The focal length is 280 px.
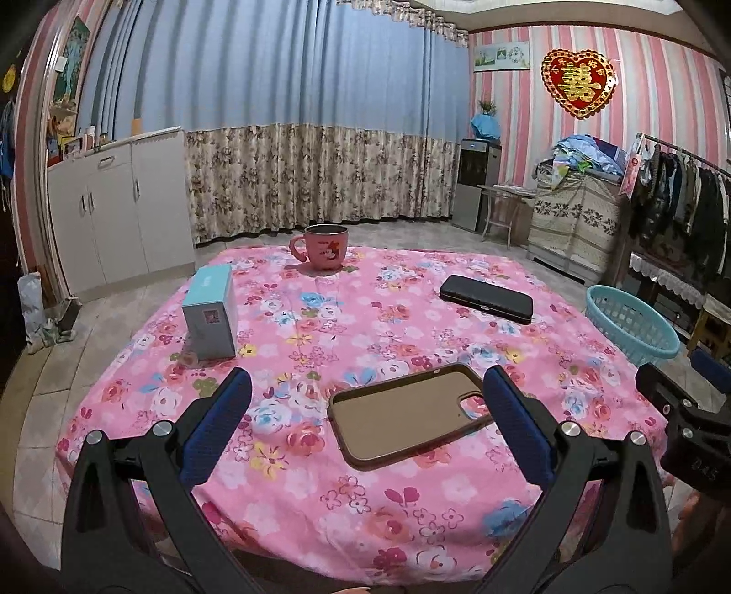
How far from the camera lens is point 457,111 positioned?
8.747ft

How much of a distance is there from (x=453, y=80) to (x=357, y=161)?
63.97 inches

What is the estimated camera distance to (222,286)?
11.07 inches

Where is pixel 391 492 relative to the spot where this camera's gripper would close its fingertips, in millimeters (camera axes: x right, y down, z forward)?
(18, 105, 28)

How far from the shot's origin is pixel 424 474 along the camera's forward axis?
173 millimetres

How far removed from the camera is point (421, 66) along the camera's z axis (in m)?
2.246

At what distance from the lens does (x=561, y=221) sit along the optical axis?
72.46 inches

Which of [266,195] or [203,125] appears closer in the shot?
[203,125]

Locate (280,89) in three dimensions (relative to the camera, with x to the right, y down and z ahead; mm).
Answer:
(-695, -1646, 1798)

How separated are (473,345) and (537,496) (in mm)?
193

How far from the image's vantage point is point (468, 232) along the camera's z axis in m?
2.848

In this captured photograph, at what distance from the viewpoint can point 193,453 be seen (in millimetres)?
58

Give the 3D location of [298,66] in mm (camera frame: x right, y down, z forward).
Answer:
(-560, -1885, 1760)

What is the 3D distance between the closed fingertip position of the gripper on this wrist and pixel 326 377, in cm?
14.6

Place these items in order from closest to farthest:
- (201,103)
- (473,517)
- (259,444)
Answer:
(473,517) < (259,444) < (201,103)

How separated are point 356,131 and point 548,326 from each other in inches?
99.63

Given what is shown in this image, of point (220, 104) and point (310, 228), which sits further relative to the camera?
point (220, 104)

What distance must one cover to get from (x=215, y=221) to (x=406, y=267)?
80.81 inches

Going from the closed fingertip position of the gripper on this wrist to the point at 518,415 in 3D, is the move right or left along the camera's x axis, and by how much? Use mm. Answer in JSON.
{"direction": "right", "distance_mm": 50}

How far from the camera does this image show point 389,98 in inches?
90.78

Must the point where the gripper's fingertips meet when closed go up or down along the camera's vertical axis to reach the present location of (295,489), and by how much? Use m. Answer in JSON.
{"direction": "down", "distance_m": 0.103}

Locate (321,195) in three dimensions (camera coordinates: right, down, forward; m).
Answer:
(-0.402, -0.870, 2.461)

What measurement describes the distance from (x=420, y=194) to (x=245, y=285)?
9.309 ft

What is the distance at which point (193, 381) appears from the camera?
23.4cm

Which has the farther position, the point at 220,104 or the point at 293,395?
the point at 220,104

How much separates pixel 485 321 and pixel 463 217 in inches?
114.28

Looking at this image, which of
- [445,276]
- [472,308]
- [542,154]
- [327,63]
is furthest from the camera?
[542,154]
